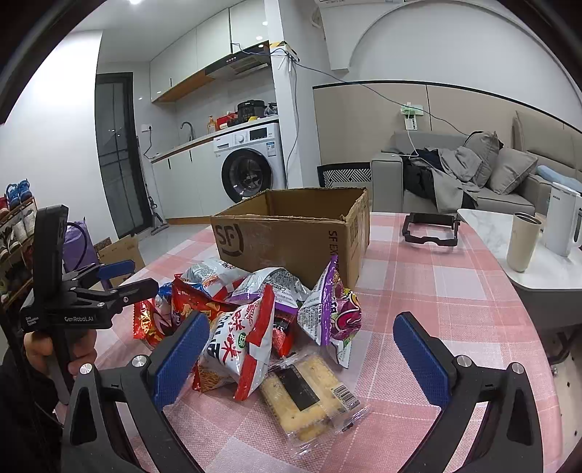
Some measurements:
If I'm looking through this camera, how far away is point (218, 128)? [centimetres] 222.7 cm
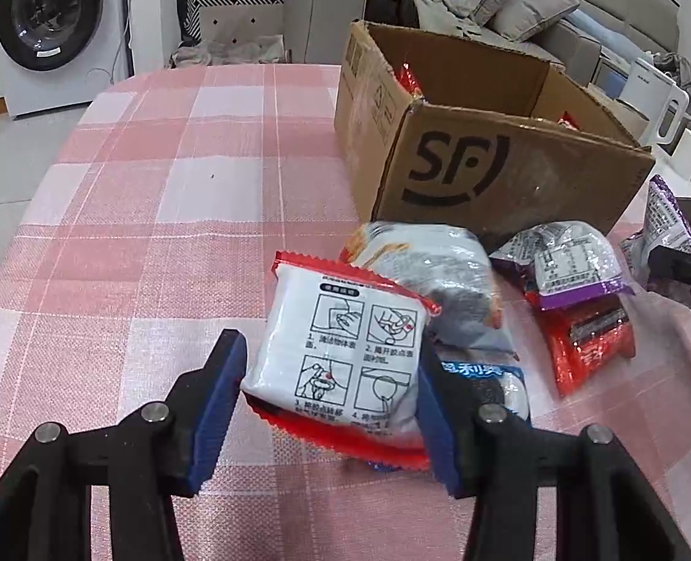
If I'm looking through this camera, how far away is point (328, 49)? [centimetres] 143.7 cm
